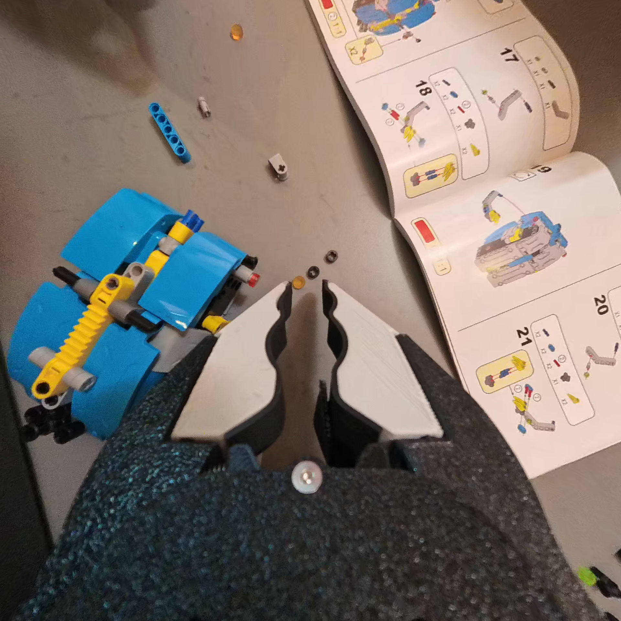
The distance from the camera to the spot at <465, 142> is 0.158 m.
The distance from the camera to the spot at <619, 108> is 0.177 m.
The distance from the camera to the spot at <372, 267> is 0.172 m.
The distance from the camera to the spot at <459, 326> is 0.162 m.
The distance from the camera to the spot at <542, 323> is 0.165 m.
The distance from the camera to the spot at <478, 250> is 0.159 m.
